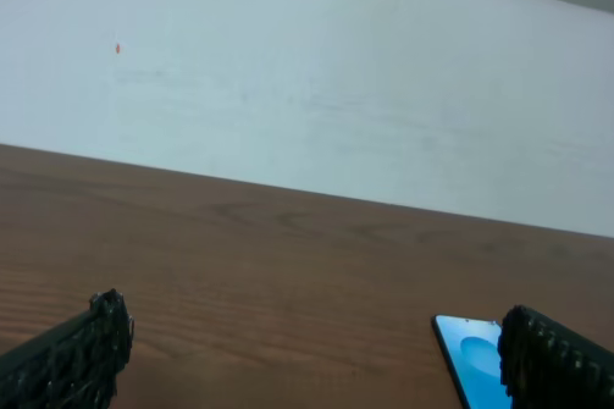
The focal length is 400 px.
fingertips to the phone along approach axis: 21.8 cm
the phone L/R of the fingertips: right
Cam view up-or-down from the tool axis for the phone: down
